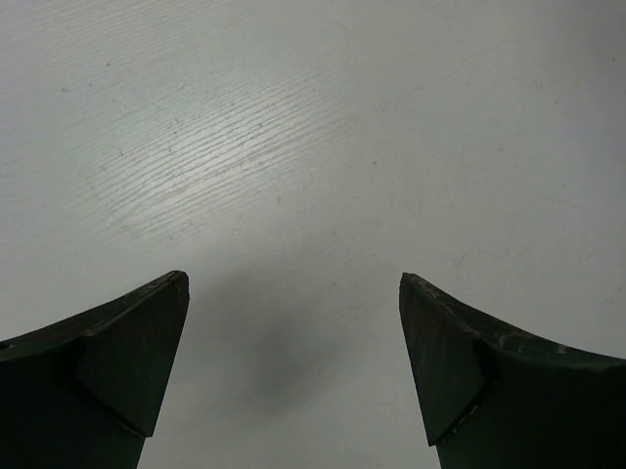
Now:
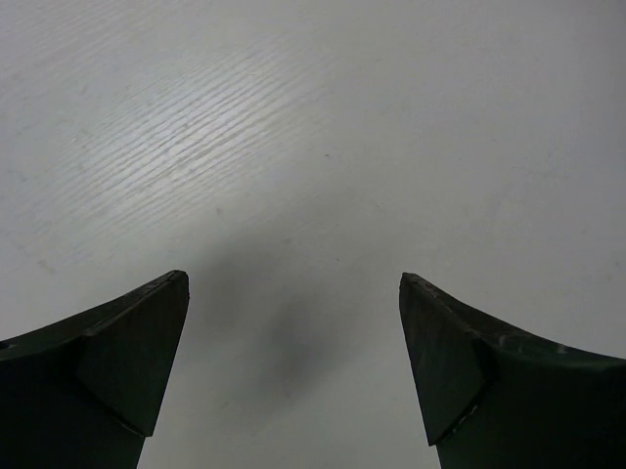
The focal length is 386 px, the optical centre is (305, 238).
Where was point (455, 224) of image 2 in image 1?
[478, 235]
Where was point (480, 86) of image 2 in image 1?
[507, 120]
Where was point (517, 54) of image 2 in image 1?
[540, 96]
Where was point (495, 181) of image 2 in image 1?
[515, 202]
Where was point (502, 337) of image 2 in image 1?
on the gripper
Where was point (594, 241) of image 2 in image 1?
[599, 266]
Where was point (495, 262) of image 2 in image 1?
[511, 274]
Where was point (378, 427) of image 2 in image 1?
[396, 415]
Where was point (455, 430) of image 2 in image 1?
on the gripper
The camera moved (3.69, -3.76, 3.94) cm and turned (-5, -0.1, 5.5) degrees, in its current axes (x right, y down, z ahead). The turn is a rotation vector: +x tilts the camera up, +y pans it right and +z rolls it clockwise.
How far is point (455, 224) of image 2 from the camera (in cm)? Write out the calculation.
In image 1: (478, 235)
Lens distortion: small
Without the rotation = (478, 235) rotated by (5, 0.1, -5.5) degrees = (477, 184)
Parallax in y = 184 − 224 = -40 px
Pixels from centre = 184 − 238 = -54 px
Depth = (focal length × move down − pixels from centre × move ahead) / parallax = (386 × (-3.76) − (-54) × 3.94) / (-40) = (-1451.36 − (-212.76)) / (-40) = -1238.6 / (-40) = 31.0 cm
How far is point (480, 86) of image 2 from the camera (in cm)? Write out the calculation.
In image 1: (507, 120)
Lens distortion: small
Without the rotation = (507, 120) rotated by (5, 0.1, -5.5) degrees = (500, 62)
Parallax in y = 62 − 86 = -24 px
Pixels from centre = 62 − 238 = -176 px
Depth = (focal length × move down − pixels from centre × move ahead) / parallax = (386 × (-3.76) − (-176) × 3.94) / (-24) = (-1451.36 − (-693.44)) / (-24) = -757.92 / (-24) = 31.6 cm
